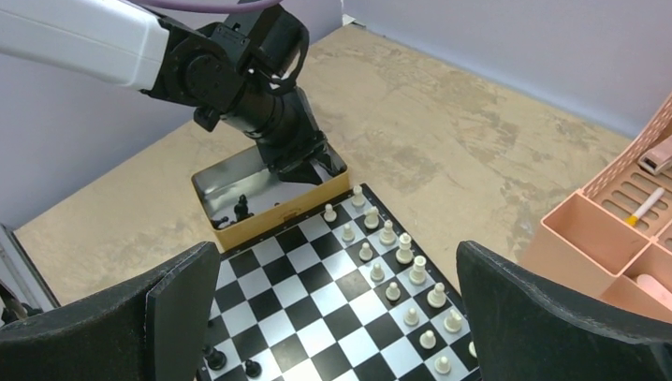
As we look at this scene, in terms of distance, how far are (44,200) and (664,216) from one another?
2.832 feet

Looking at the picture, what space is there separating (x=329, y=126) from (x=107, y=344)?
1.962ft

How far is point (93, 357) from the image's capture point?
0.074 meters

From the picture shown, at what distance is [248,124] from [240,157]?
0.163m

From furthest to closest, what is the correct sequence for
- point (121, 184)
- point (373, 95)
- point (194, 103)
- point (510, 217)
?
point (373, 95)
point (121, 184)
point (510, 217)
point (194, 103)

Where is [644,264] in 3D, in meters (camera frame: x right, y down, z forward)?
(0.307, 0.073, 0.394)

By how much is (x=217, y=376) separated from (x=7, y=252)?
0.369 meters

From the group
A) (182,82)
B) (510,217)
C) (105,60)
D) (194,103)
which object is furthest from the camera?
(510,217)

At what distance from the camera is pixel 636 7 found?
0.518 metres

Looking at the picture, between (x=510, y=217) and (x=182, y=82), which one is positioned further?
(x=510, y=217)

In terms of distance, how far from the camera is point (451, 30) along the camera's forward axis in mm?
732

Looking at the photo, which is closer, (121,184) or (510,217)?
(510,217)

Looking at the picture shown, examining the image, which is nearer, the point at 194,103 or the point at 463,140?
the point at 194,103

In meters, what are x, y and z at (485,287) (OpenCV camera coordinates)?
(0.044, 0.029, 0.119)

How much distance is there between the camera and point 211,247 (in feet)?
0.469

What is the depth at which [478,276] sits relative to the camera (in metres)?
0.125

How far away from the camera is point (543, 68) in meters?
0.654

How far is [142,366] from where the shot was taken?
0.092 m

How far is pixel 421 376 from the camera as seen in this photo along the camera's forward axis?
0.387 meters

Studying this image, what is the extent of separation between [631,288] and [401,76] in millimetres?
492

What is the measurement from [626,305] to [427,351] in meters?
0.205

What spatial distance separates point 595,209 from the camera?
41.4 cm

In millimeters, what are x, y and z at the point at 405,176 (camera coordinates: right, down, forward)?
(99, -20, 578)
